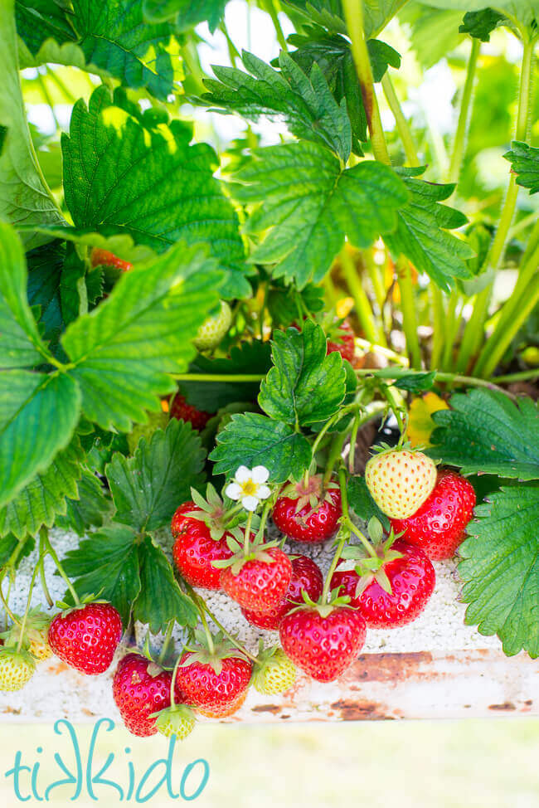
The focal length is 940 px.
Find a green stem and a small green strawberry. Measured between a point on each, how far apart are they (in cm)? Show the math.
Green stem: pixel (463, 115), depth ≈ 44.9 cm
Small green strawberry: pixel (400, 480), depth ≈ 34.1 cm
Difference in the image plane ≈ 17.2 cm
Depth difference = 44.9 - 34.1 = 10.8 cm
Straight-line distance = √(difference in the image plane² + depth difference²) = √(17.2² + 10.8²) = 20.3 cm
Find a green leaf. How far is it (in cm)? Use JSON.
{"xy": [148, 182], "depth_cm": 33.6}
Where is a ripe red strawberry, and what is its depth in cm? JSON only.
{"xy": [400, 582], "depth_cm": 34.8}
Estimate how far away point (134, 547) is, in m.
0.383
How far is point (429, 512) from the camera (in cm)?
36.2
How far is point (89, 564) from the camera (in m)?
0.382
